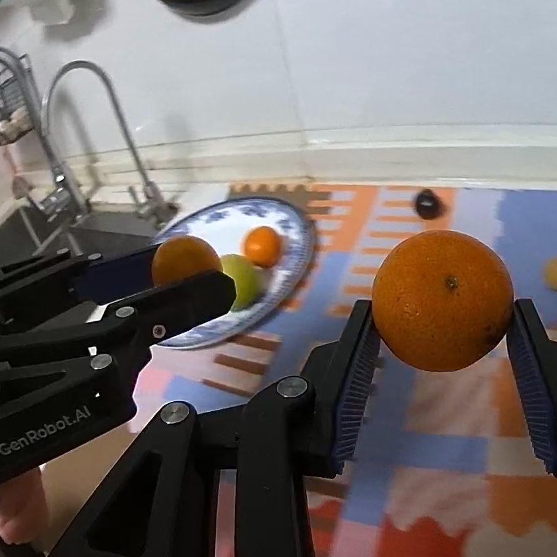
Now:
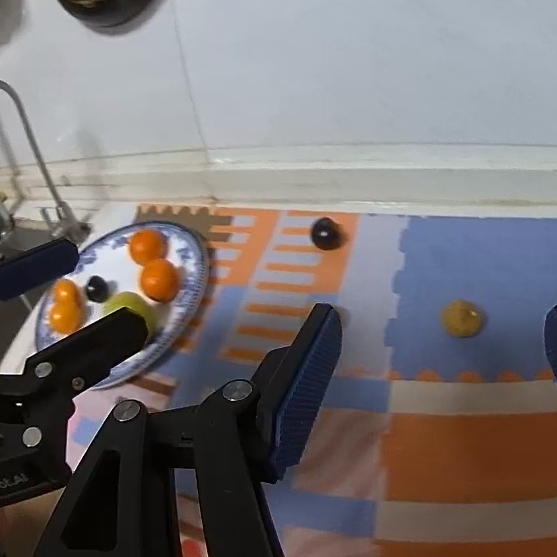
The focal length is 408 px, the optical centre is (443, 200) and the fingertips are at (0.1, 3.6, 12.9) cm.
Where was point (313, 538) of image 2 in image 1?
[425, 476]
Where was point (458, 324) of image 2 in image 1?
out of view
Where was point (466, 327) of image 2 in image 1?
out of view
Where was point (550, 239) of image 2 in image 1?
out of view
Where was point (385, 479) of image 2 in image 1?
[496, 417]
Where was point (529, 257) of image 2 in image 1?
out of view
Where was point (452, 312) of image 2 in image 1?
[554, 267]
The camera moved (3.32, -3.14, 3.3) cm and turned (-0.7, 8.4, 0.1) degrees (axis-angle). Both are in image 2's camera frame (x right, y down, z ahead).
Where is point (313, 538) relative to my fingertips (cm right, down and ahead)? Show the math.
In image 1: (425, 476)
Lens distortion: too large to triangulate
Depth ~ 16.0 cm
Right of the camera ~ -7.2 cm
Down from the camera ~ 18.8 cm
From the fingertips = (right, down, depth) - fingertips = (-7.2, 18.8, 16.0) - (0.1, 3.6, 12.9) = (-7.3, 15.2, 3.1) cm
Would closing now pinch that exact spot? no
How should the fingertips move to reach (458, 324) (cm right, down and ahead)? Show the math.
In image 1: out of view, so can't triangulate
Depth ~ 27.6 cm
Right of the camera ~ 1.1 cm
Down from the camera ~ 8.6 cm
From the fingertips = (right, down, depth) - fingertips = (1.1, 8.6, 27.6) - (0.1, 3.6, 12.9) = (1.0, 5.0, 14.7) cm
Would closing now pinch that exact spot? no
